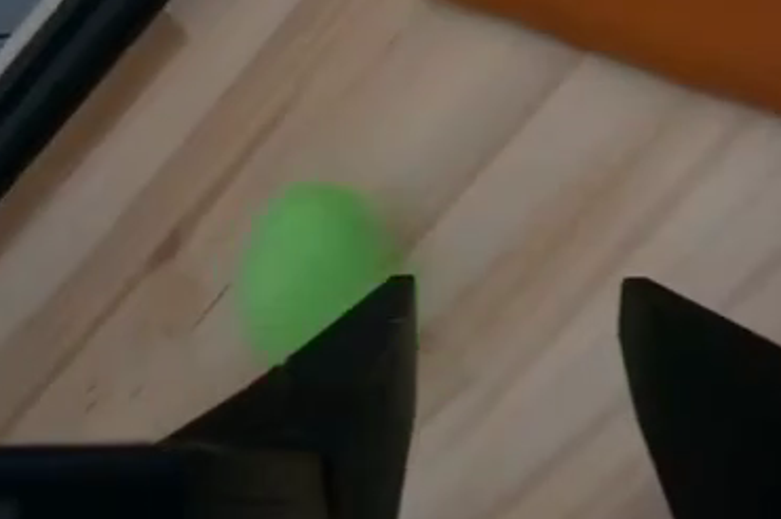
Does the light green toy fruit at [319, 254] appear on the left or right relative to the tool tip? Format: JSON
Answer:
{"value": "left"}
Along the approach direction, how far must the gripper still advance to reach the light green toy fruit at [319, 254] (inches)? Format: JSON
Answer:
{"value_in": 5.0}
